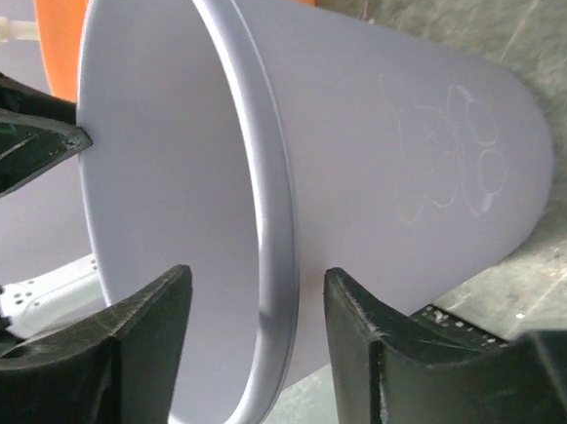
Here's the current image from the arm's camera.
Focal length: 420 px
The forward distance from the fingertips along the approach axis to the bucket at (314, 145) is 3.0 cm.
The lateral shift required before the jaws line up with the bucket at (314, 145) is 1.9 cm right.
